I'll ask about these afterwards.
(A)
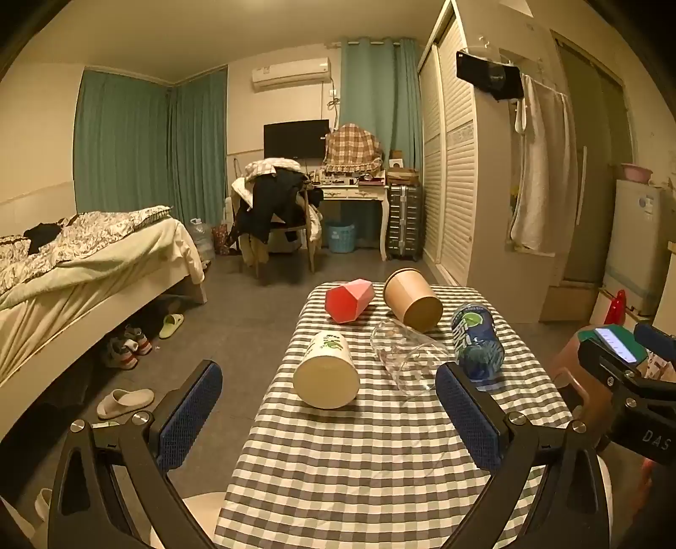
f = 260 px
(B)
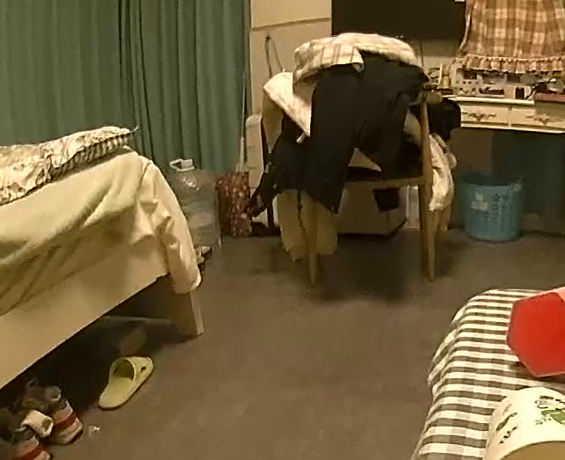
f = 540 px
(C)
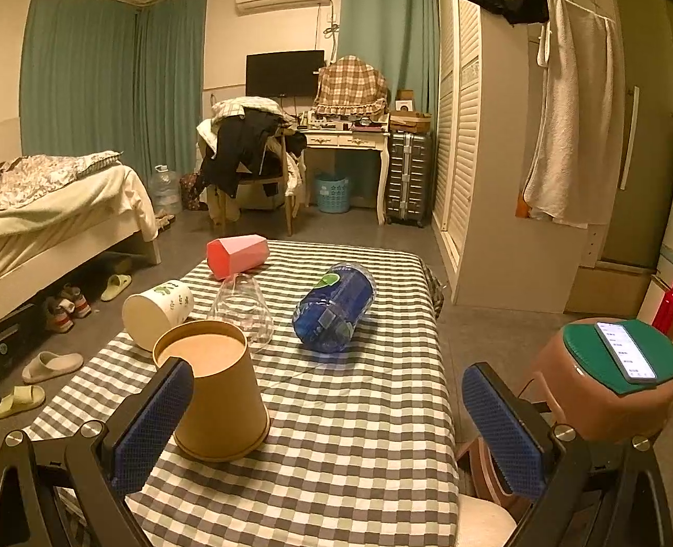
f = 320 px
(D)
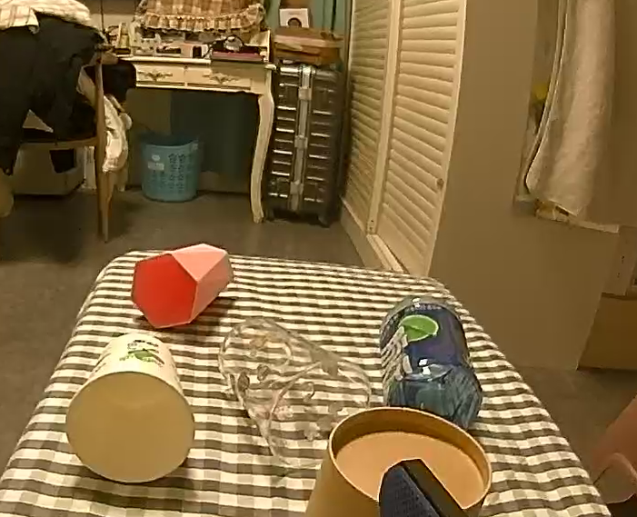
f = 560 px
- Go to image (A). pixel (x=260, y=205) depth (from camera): 1.6 meters.
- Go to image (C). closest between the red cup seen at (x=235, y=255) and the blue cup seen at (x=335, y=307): The blue cup.
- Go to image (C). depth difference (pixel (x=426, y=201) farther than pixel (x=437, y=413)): 2.1 meters.
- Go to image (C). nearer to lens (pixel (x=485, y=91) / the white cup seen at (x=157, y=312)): The white cup seen at (x=157, y=312).
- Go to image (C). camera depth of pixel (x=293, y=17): 2.2 meters.
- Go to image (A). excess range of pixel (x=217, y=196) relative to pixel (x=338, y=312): 2.5 meters.
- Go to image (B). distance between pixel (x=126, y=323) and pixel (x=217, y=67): 2.0 meters.
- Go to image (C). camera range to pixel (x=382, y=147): 2.2 meters.
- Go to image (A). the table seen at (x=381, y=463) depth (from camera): 0.2 meters.
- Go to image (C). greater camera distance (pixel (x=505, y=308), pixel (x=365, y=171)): Pixel (x=365, y=171).
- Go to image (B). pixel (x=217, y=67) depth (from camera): 3.3 meters.
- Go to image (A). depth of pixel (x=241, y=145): 2.6 meters.
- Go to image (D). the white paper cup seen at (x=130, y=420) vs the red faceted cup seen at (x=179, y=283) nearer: The white paper cup.
